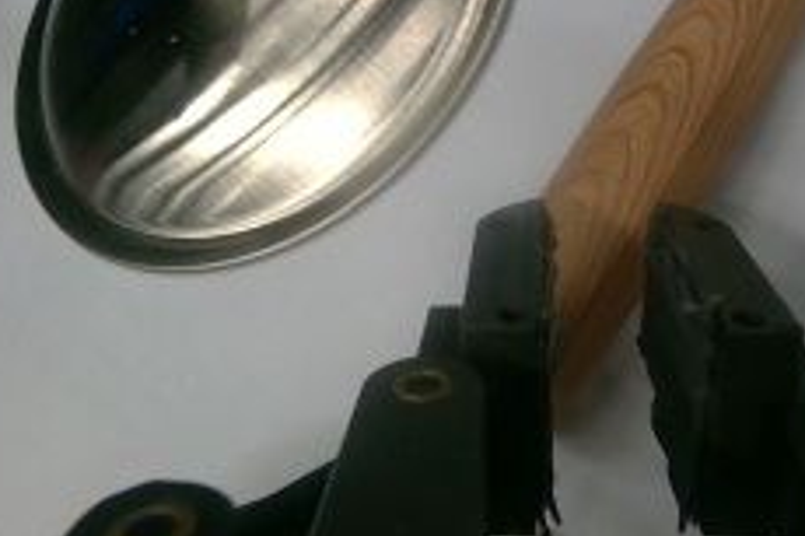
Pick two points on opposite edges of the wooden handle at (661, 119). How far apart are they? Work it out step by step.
Actual size ≈ 2.3 cm
Opposite edges: (610, 88), (726, 159)
Apparent size = √((726 - 610)² + (159 - 88)²) = 136 px
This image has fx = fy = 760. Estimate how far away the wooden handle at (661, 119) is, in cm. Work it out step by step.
Depth = focal length · actual size / apparent size = 760 · 2.3 / 136 = 12.9 cm
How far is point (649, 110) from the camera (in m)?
0.124
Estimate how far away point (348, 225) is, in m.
0.162
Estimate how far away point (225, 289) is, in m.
0.167
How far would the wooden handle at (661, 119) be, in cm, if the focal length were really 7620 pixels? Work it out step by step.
Depth = focal length · actual size / apparent size = 7620 · 2.3 / 136 = 128.9 cm
